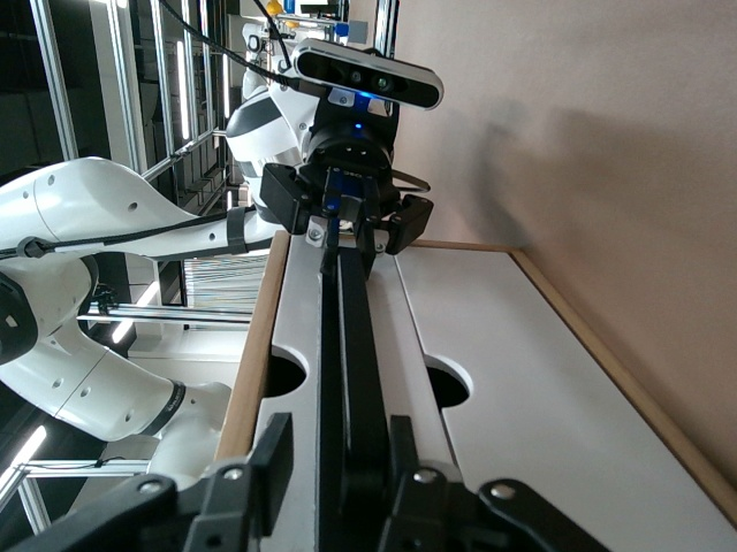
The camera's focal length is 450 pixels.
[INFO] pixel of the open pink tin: not in the image
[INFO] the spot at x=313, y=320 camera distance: 245 mm
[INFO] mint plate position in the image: not in frame
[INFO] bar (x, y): x=351, y=344
